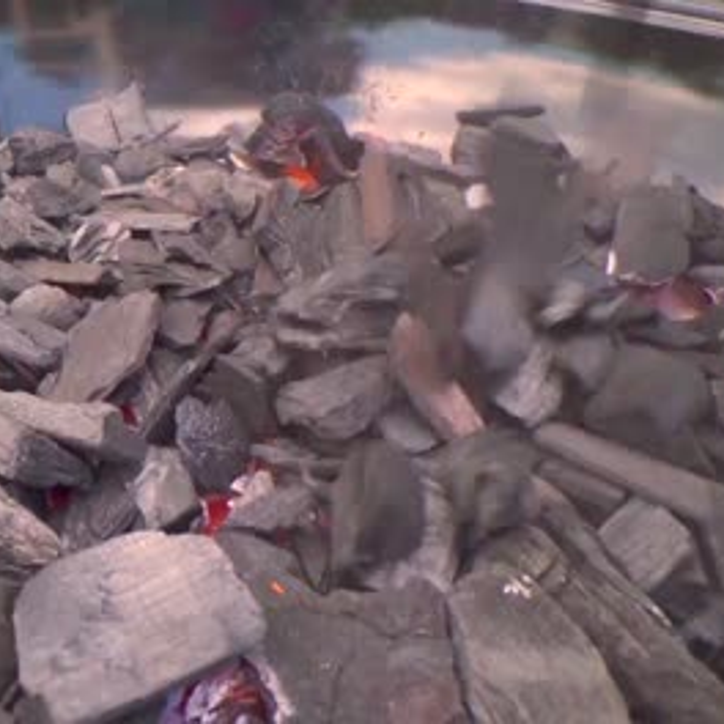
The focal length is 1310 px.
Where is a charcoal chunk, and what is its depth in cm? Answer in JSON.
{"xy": [338, 399], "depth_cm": 48.0}
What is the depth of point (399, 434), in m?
0.478
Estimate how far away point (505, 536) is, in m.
0.441
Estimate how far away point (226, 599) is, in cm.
41.6
